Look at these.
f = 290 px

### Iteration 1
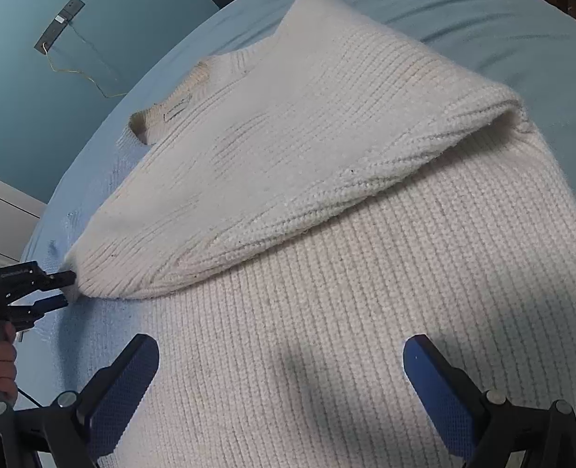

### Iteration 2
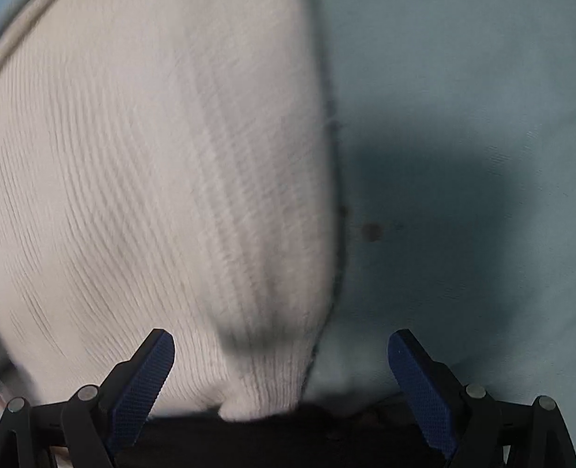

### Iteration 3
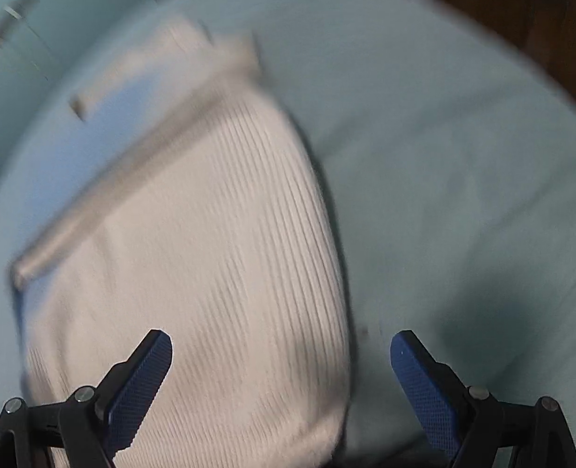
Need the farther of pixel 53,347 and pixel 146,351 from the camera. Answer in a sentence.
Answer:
Of the pair pixel 53,347 and pixel 146,351, the one farther out is pixel 53,347.
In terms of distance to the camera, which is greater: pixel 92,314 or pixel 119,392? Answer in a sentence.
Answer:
Comparing how far pixel 92,314 and pixel 119,392 are from the camera, the farther is pixel 92,314.
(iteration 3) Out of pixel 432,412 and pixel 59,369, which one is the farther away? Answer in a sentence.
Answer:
Measured from the camera, the farther of pixel 432,412 and pixel 59,369 is pixel 59,369.
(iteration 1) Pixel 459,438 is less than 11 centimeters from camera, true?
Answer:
Yes
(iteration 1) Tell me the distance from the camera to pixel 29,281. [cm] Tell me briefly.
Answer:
From the lens, pixel 29,281 is about 18.3 centimeters away.
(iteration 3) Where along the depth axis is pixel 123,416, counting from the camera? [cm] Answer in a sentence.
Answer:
As far as I can tell, pixel 123,416 is 6.2 centimeters from the camera.
